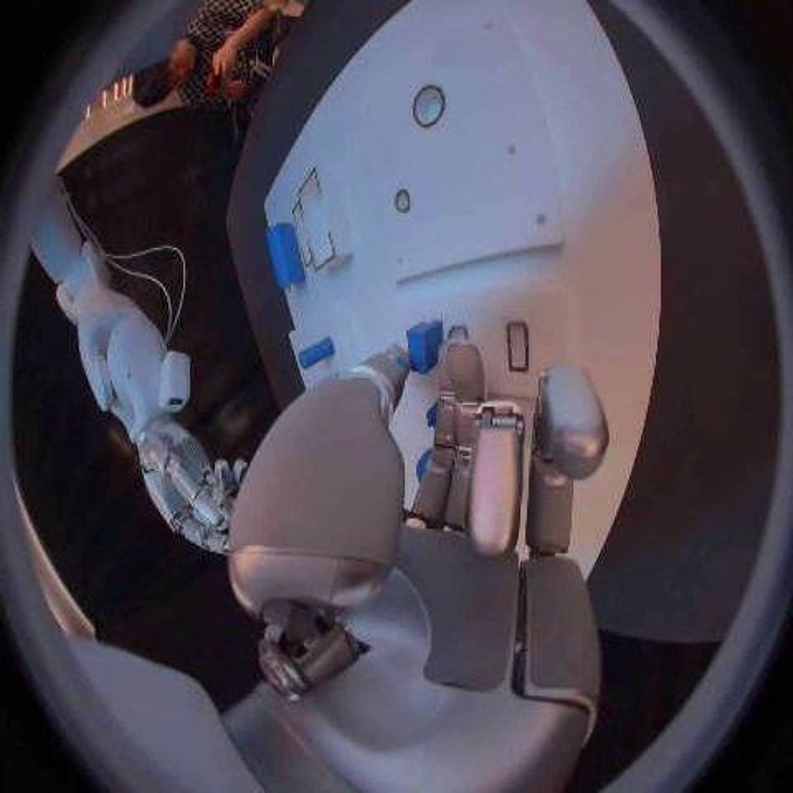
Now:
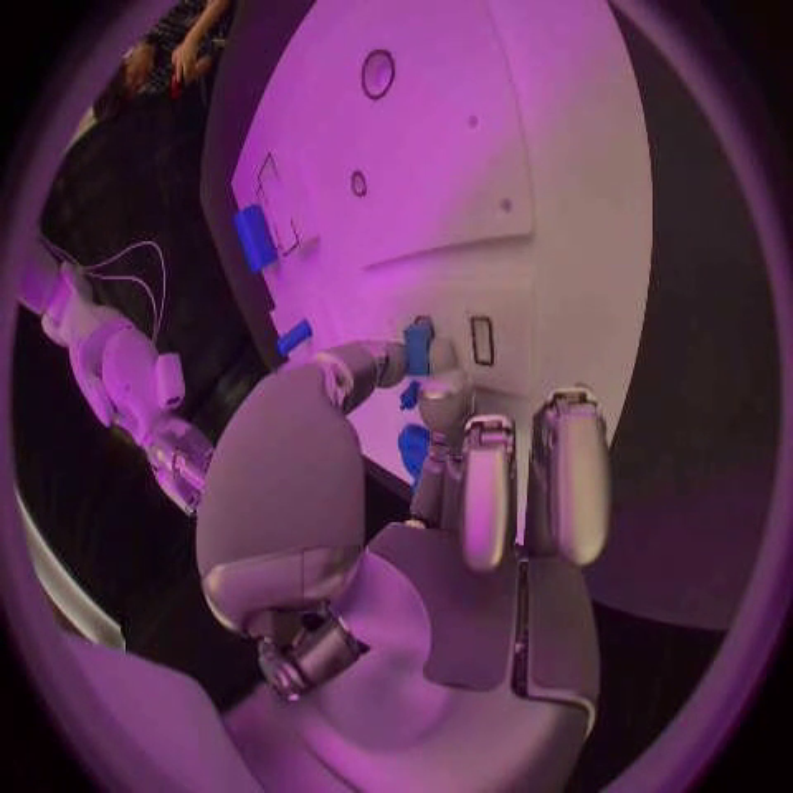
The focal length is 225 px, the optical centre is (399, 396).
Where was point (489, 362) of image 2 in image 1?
[524, 368]
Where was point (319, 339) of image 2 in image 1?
[342, 357]
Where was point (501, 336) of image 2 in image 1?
[536, 340]
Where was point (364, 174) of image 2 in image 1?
[409, 192]
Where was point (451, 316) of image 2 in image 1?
[486, 324]
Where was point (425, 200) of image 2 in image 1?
[467, 215]
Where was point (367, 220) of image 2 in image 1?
[408, 234]
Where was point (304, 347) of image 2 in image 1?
[321, 366]
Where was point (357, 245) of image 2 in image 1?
[395, 259]
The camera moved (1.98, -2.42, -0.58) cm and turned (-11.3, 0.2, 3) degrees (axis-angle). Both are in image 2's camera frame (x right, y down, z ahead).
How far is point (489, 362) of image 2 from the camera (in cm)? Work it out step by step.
In image 1: (524, 368)
Lens distortion: too large to triangulate
Depth by eye: about 11.9 cm
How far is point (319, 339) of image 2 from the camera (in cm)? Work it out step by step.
In image 1: (342, 357)
Lens distortion: too large to triangulate
Depth by eye: about 23.6 cm
